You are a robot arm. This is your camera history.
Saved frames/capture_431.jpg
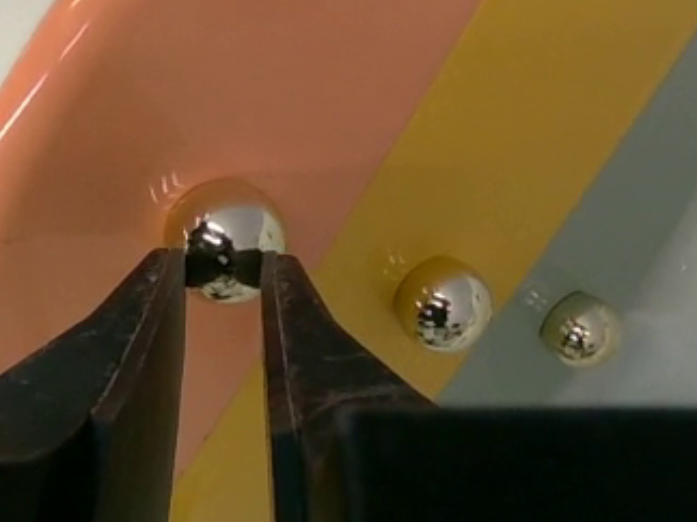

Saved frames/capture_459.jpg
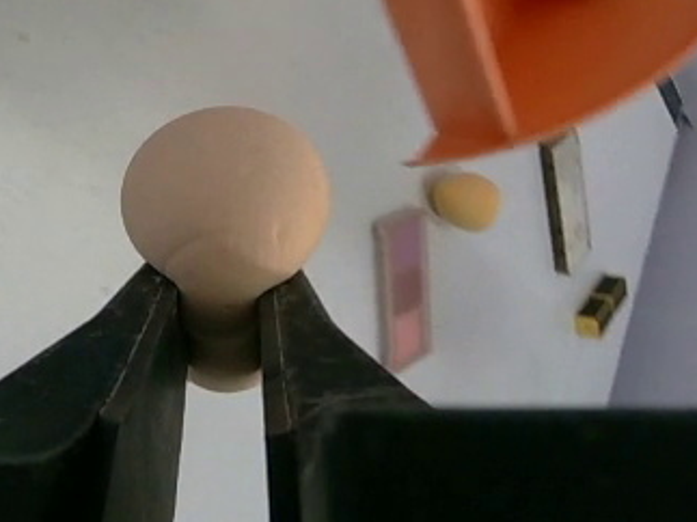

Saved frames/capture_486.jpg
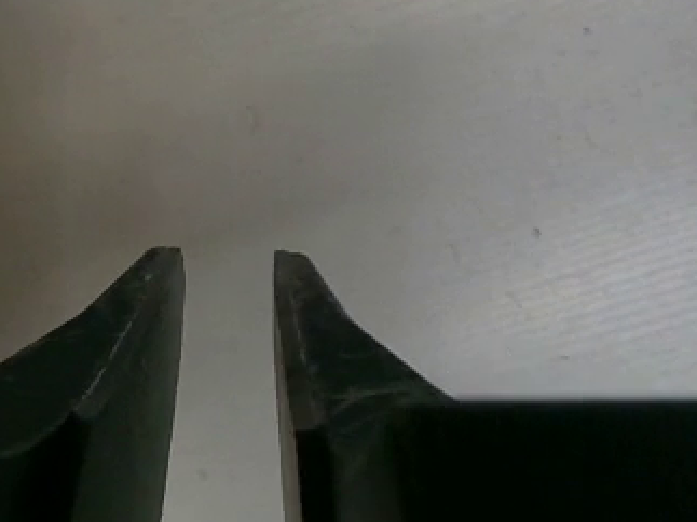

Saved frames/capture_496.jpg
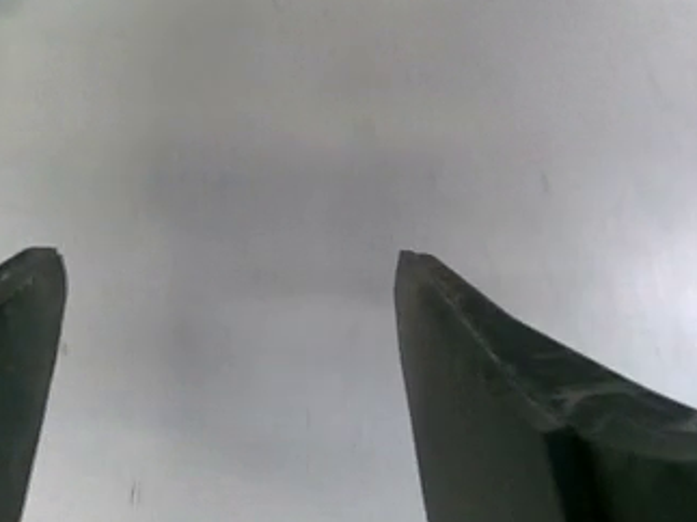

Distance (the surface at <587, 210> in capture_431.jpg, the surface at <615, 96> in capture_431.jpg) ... 3.9 centimeters
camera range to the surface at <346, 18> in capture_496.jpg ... 18.6 centimeters
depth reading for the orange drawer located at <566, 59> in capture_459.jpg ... 27.3 centimeters
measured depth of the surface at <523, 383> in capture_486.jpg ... 26.6 centimeters
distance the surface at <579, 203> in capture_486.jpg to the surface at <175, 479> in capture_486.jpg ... 15.6 centimeters
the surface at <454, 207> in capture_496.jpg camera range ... 19.4 centimeters
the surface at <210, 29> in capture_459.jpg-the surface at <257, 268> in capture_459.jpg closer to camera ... the surface at <257, 268> in capture_459.jpg
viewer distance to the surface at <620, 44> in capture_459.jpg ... 26.9 centimeters
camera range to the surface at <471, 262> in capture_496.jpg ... 19.7 centimeters
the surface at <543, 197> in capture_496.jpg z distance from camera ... 19.0 centimeters
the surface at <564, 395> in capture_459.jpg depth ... 83.8 centimeters
